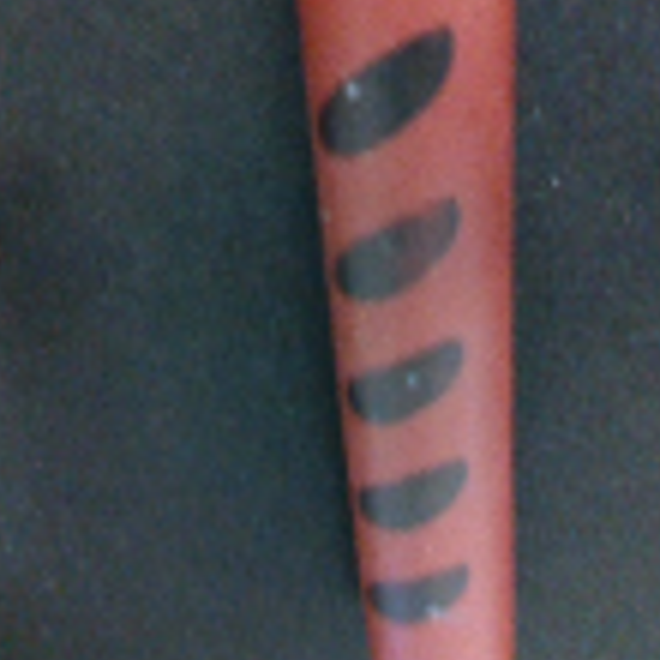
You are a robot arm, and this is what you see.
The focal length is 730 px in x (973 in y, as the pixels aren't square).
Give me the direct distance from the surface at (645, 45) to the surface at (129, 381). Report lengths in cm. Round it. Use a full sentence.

A string stretched from the surface at (645, 45) to the surface at (129, 381) would measure 7 centimeters.

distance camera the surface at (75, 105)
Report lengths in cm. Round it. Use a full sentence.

The surface at (75, 105) sits 8 centimeters from the camera.

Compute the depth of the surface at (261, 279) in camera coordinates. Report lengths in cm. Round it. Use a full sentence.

The z-distance from the camera to the surface at (261, 279) is 9 centimeters.

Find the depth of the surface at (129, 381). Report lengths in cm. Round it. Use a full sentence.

Relative to the camera, the surface at (129, 381) sits at a depth of 10 centimeters.

